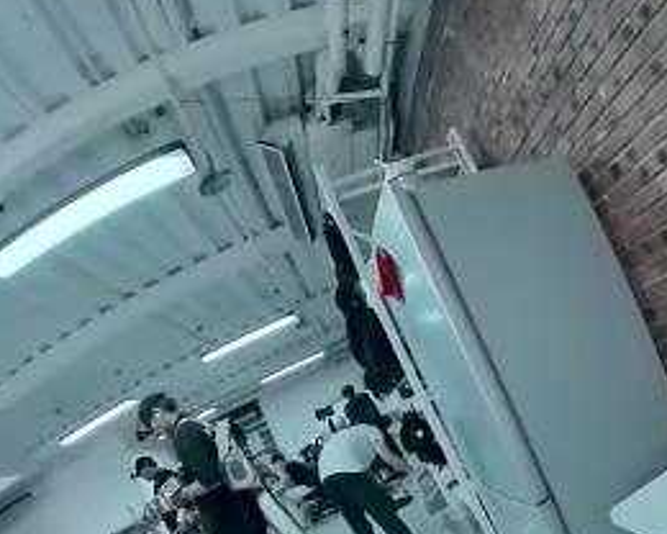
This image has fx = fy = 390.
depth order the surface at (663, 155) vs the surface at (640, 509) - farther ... the surface at (663, 155)
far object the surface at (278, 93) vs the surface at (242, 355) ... the surface at (242, 355)
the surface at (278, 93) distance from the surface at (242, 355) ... 339.5 cm
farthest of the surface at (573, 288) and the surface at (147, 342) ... the surface at (147, 342)
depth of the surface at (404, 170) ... 114.2 cm
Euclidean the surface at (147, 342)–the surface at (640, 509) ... 489.6 cm
